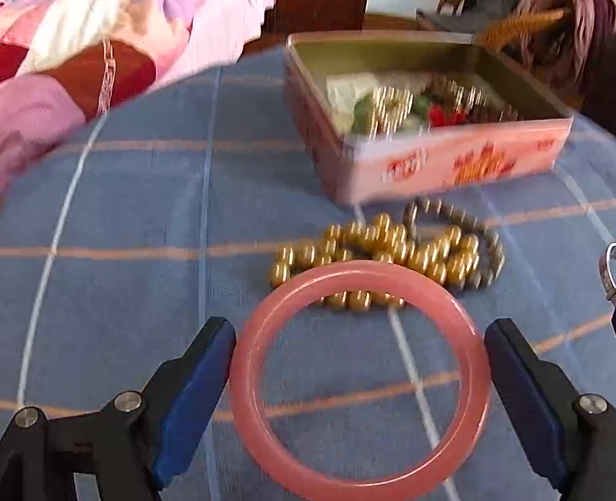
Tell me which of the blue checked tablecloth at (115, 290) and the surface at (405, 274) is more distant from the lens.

The blue checked tablecloth at (115, 290)

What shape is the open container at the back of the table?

Rectangular

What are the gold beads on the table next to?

The gold beads are next to an open pink box.

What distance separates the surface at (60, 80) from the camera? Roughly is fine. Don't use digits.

Forty-three centimetres

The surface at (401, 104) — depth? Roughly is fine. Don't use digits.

Twenty-five centimetres

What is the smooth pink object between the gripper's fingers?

A pink bangle

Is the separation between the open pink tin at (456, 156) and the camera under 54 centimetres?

Yes

